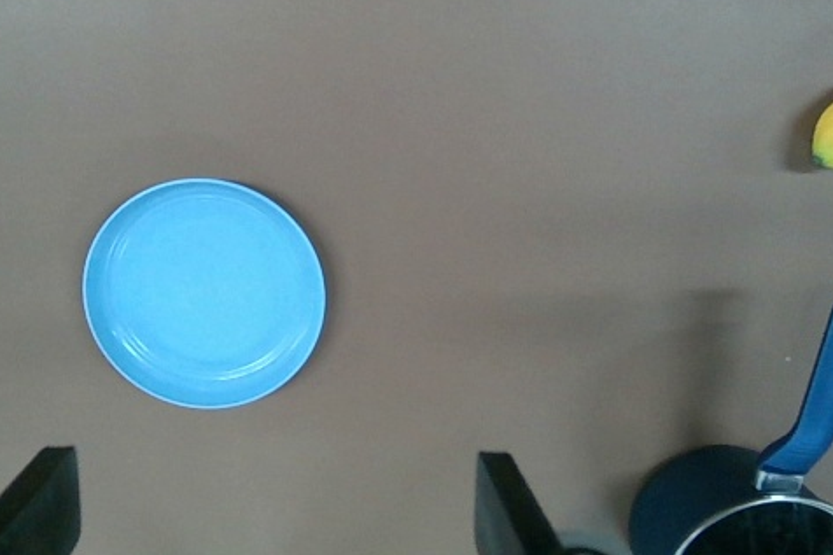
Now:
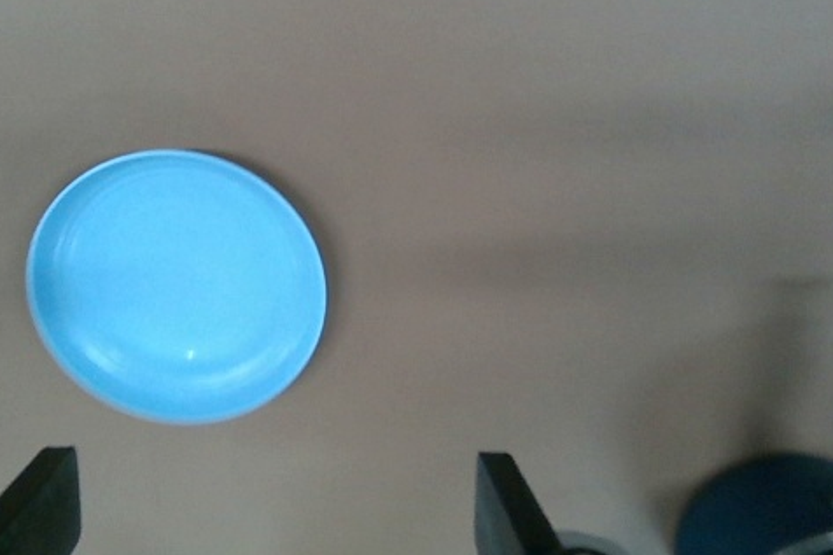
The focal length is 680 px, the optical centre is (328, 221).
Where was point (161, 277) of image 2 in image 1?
[191, 284]
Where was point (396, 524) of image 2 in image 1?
[385, 509]
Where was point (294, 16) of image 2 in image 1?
[302, 76]
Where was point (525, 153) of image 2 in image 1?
[485, 184]
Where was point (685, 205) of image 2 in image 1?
[616, 227]
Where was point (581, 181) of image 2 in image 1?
[531, 207]
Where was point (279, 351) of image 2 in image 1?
[286, 347]
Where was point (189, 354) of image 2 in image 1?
[210, 350]
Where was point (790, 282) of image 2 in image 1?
[707, 293]
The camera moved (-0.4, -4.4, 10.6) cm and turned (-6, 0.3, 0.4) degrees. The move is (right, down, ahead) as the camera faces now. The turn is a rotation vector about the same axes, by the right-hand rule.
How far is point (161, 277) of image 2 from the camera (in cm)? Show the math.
Match in image 1: (191, 284)
Lens distortion: small
With the camera's turn undone = (191, 284) rotated by (6, -0.3, -0.4) degrees = (188, 214)
Shift in y = 214 − 277 = -63 px
Pixels from centre = 214 − 221 = -7 px
Depth = (focal length × move down − pixels from centre × move ahead) ÷ shift = (680 × (-4.4) − (-7) × 10.6) ÷ (-63) = (-2992 − (-74.2)) ÷ (-63) = -2917.8 ÷ (-63) = 46.3 cm
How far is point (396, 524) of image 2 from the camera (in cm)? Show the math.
Match in image 1: (385, 509)
Lens distortion: small
With the camera's turn undone = (385, 509) rotated by (6, -0.3, -0.4) degrees = (381, 428)
Shift in y = 428 − 524 = -96 px
Pixels from centre = 428 − 221 = 207 px
Depth = (focal length × move down − pixels from centre × move ahead) ÷ shift = (680 × (-4.4) − 207 × 10.6) ÷ (-96) = (-2992 − 2194.2) ÷ (-96) = -5186.2 ÷ (-96) = 54.0 cm
